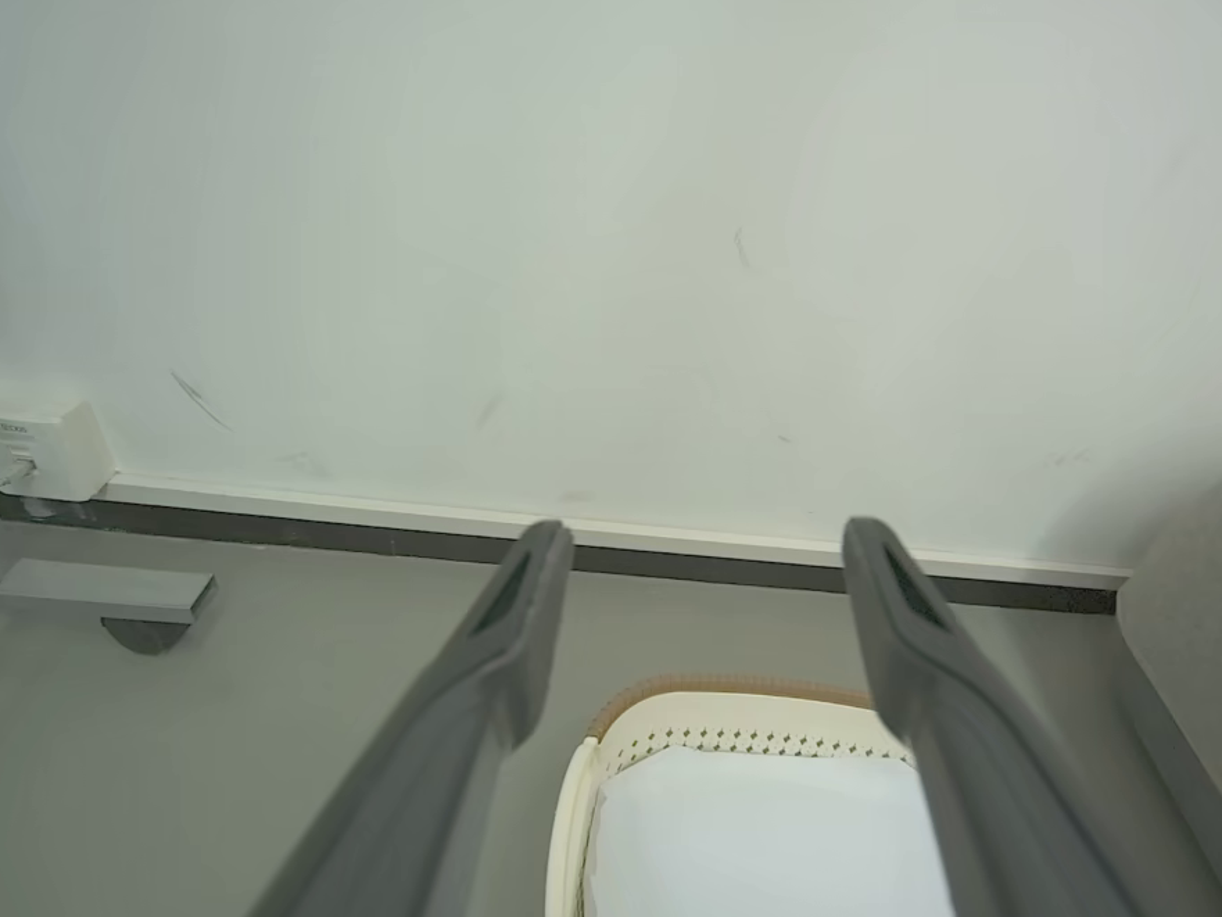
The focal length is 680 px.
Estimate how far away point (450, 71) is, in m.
0.476
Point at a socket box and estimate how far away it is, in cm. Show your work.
Position in the image: (39, 446)
Edge pixels: (12, 385), (70, 501)
Size in pixels = sqrt((70 - 12)**2 + (501 - 385)**2) = 130 px
Physical size ~ 11.7 cm
Depth = focal length * physical size / size in pixels = 680 * 11.7 / 130 = 61.2 cm
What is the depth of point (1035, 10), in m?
0.461
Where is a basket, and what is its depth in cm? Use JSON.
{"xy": [746, 699], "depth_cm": 49.5}
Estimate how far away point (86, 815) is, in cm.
48.9
